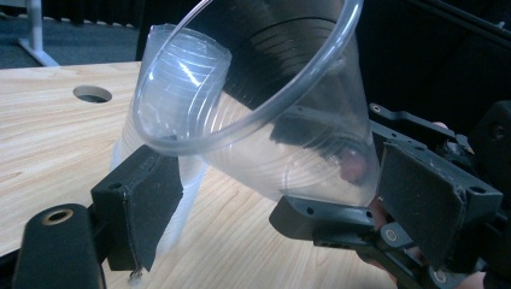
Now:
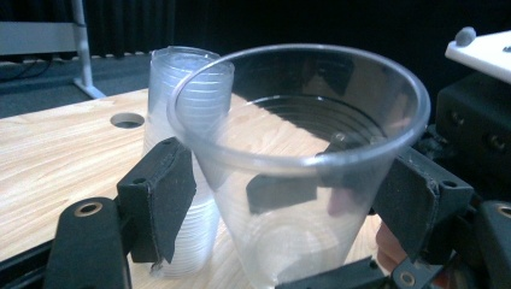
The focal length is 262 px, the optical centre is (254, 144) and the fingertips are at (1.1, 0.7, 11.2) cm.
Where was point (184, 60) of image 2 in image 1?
[183, 41]
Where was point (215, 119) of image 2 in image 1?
[206, 105]
